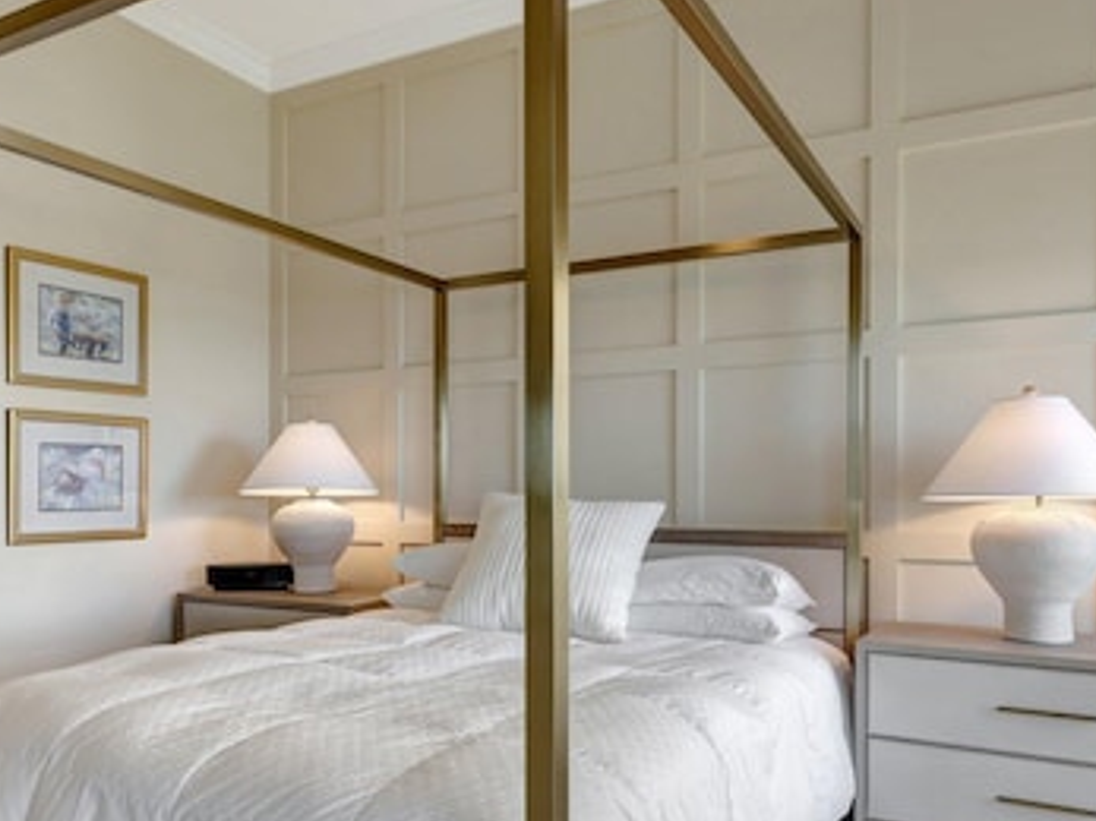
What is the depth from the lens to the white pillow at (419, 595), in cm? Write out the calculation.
Edge pixels: (384, 593), (445, 599)
Real span parallel to the image plane: about 19.4 cm
Span in the image = sqrt((445 - 384)^2 + (599 - 593)^2) = 61 px
Focal length: about 960 px
Depth = focal length * real span / span in the image = 960 * 19.4 / 61 = 305.3 cm
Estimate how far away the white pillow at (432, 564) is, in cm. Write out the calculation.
Edge pixels: (394, 564), (462, 564)
Real span parallel to the image plane: about 21.9 cm
Span in the image = 462 - 394 = 68 px
Depth = focal length * real span / span in the image = 960 * 21.9 / 68 = 309.2 cm
